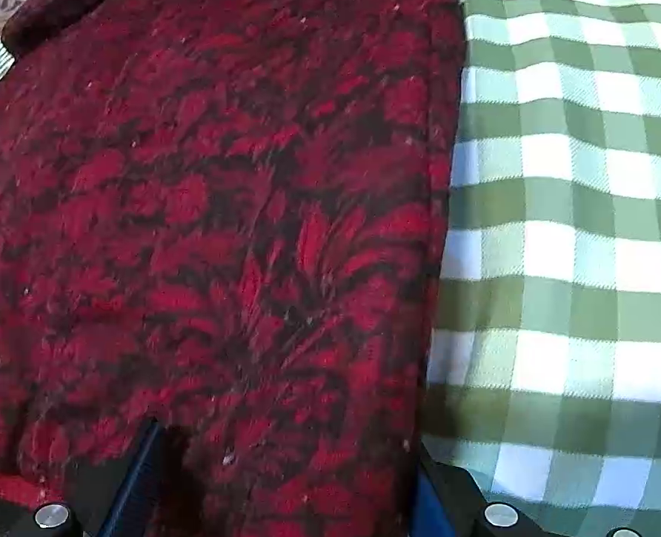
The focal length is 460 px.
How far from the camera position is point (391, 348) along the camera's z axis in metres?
0.105

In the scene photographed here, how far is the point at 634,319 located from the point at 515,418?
4.4 centimetres

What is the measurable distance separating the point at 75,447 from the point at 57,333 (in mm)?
47

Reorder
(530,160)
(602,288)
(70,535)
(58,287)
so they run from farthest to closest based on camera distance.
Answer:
(58,287) > (530,160) > (602,288) > (70,535)

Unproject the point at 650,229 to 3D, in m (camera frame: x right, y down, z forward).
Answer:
(0.097, -0.014, 0.113)

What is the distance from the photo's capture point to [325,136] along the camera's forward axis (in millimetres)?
148

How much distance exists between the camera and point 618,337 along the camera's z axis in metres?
0.106

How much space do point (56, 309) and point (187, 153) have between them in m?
0.082

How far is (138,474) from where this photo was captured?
8.7 cm

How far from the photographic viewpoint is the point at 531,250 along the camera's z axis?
123mm

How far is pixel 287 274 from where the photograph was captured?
0.130 meters

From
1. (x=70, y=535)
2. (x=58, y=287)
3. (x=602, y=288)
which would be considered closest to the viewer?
(x=70, y=535)

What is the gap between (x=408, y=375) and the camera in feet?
0.339

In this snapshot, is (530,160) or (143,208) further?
(143,208)

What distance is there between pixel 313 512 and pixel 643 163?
0.142 metres

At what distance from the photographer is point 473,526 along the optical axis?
75mm

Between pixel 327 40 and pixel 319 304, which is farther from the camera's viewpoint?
pixel 327 40

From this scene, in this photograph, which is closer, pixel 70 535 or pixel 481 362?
pixel 70 535

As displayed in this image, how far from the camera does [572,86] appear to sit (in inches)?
5.42

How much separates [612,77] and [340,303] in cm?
13.0

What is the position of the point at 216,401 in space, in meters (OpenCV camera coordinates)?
(-0.031, 0.037, 0.120)

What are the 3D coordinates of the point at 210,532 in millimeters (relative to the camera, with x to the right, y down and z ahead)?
(-30, 67, 100)
